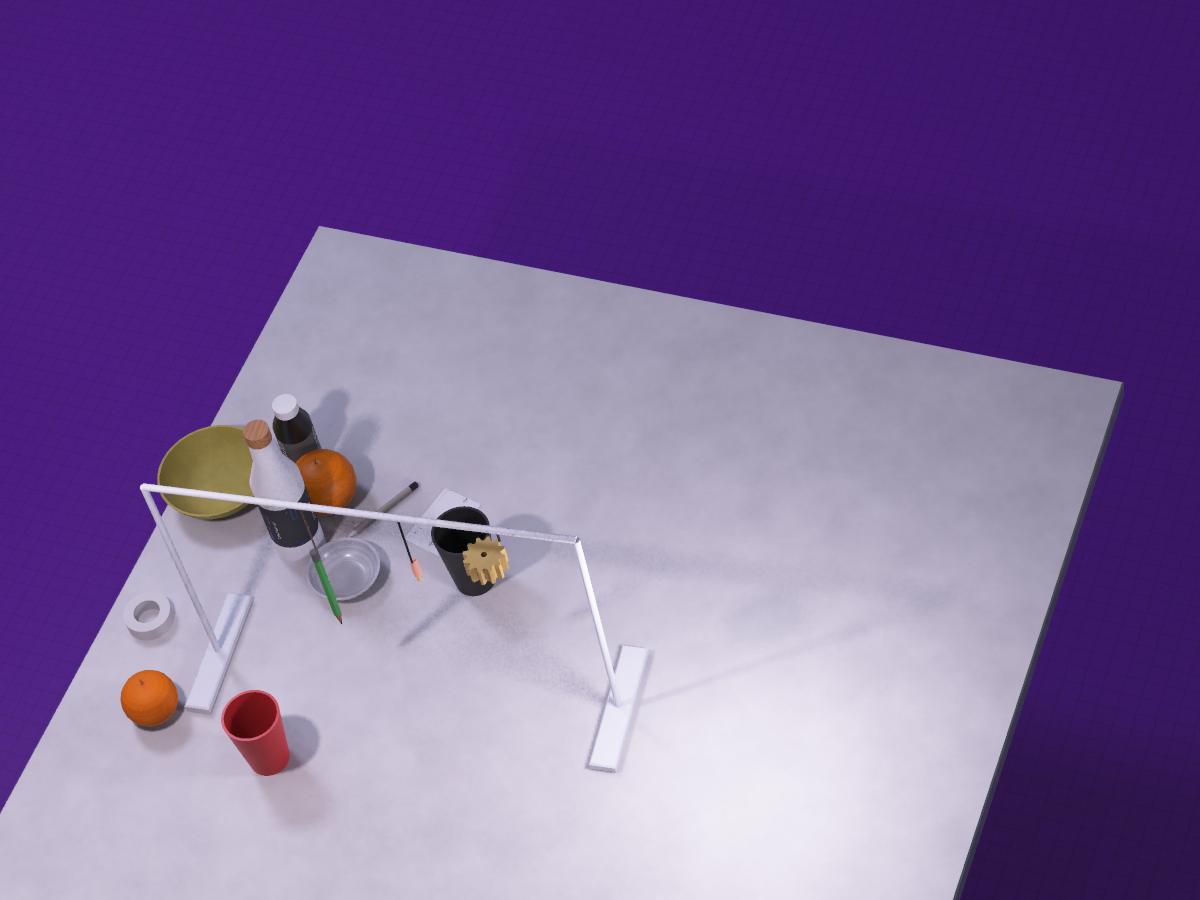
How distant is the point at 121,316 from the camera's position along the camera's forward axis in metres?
4.689

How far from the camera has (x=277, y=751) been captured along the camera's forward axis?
3.174 m

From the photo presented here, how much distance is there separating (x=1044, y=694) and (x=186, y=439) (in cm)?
130.6

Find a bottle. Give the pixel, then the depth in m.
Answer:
[293,428], 3.383 m

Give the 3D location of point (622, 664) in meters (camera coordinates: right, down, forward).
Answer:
(0.026, 0.244, 3.216)

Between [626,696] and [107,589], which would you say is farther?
[107,589]

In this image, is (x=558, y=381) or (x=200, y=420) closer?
(x=558, y=381)

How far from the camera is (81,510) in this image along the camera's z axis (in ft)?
14.612

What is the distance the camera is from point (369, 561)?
3357 mm

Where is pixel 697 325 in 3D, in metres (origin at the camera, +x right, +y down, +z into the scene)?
(0.121, -0.155, 3.516)

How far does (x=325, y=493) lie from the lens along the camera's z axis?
3366 mm

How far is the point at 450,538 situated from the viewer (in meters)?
3.297

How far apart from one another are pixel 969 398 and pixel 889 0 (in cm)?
165.2

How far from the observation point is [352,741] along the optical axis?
322.0cm

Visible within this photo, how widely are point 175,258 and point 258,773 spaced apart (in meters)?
1.720

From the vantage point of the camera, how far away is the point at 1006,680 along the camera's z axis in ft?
10.320

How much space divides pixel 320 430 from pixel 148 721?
0.458m

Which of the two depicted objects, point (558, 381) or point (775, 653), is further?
point (558, 381)

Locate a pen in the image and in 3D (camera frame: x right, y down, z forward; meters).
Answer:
(385,508), at (-0.258, 0.070, 3.404)
